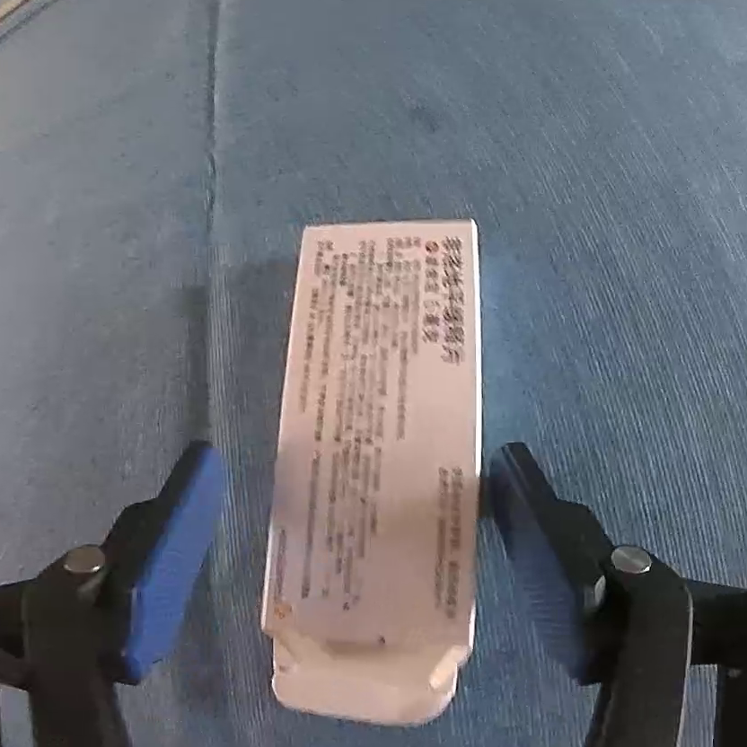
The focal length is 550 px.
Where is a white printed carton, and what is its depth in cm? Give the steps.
Position in the image: (379, 463)
Edge pixels: (274, 466), (480, 474)
Size in the image = sqrt((480 - 274)^2 + (474 - 466)^2) = 206 px
Physical size ≈ 4.3 cm
Distance from the camera = focal length * physical size / size in the image = 550 * 4.3 / 206 = 11.5 cm
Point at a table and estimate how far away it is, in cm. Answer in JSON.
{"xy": [657, 122], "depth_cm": 14.9}
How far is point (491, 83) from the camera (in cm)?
16.8
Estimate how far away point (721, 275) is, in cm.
12.5
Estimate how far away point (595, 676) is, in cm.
6.1
